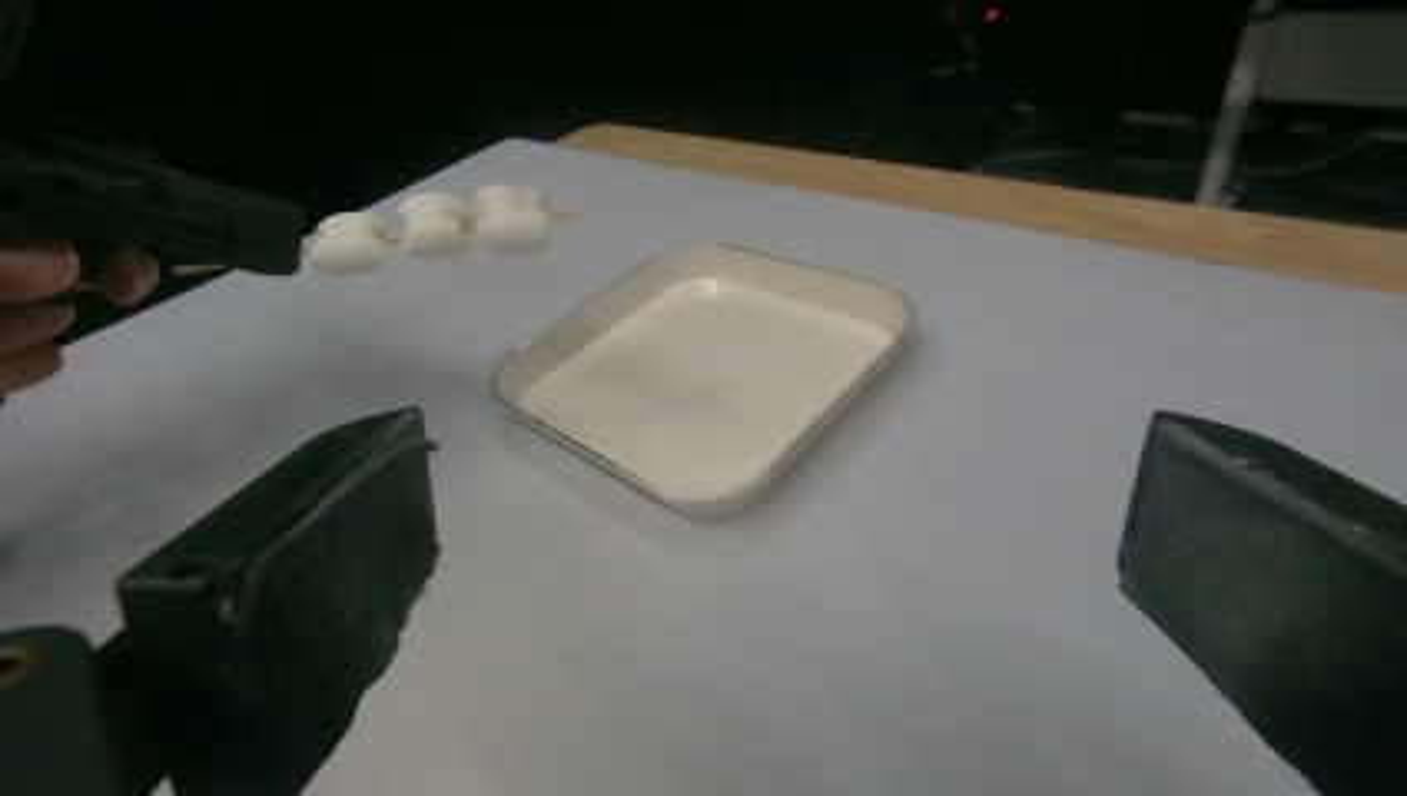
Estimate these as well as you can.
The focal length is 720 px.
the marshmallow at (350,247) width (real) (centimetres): 2
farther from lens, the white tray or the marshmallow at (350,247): white tray
